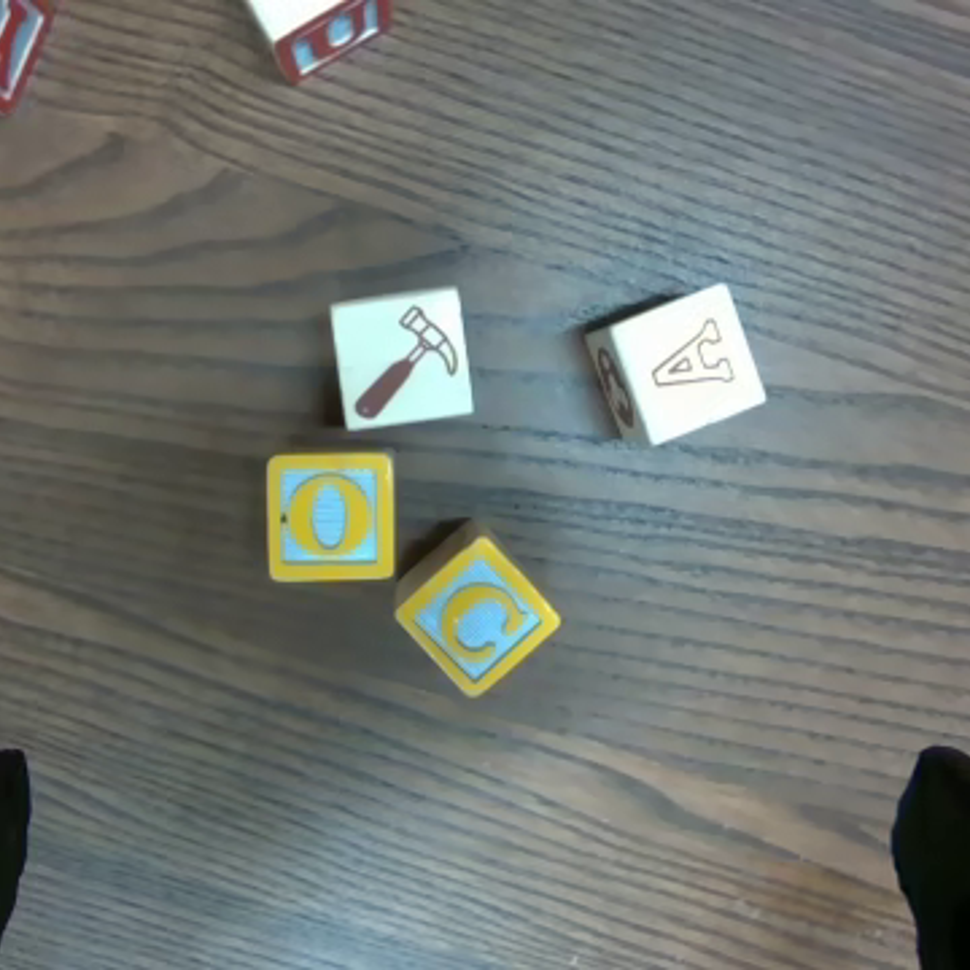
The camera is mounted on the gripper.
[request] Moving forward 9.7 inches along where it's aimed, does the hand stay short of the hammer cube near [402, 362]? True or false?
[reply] false
